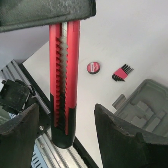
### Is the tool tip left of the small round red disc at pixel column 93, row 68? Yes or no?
yes

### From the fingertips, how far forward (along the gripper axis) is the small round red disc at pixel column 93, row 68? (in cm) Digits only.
27.7

